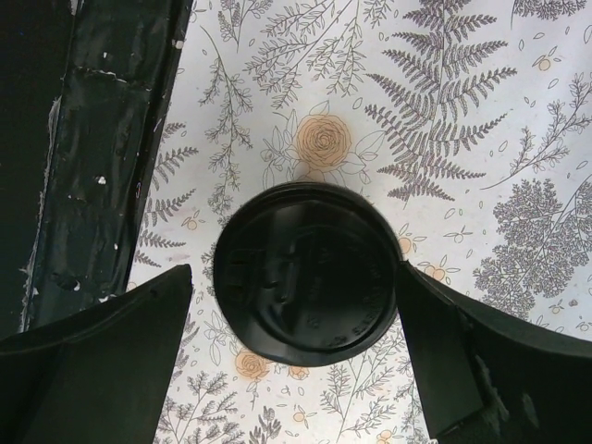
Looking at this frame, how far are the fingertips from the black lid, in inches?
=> 0.3 inches
